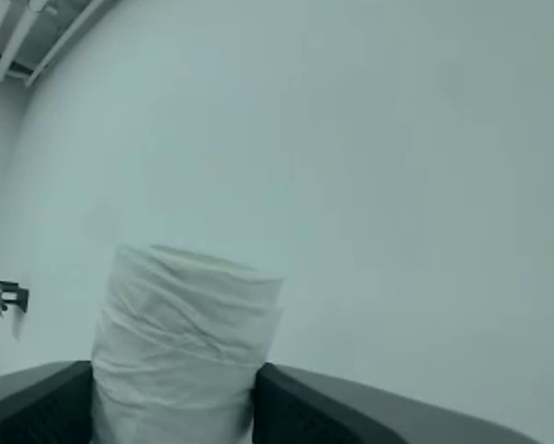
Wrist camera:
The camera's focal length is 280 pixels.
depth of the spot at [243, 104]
around 49.3 centimeters
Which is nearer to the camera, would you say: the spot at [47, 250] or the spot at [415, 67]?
the spot at [415, 67]
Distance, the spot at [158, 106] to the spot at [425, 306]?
around 66.1 centimeters
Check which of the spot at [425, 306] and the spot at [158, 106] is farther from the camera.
the spot at [158, 106]
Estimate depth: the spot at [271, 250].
around 40.2 centimeters
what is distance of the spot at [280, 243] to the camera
around 40.0 centimeters
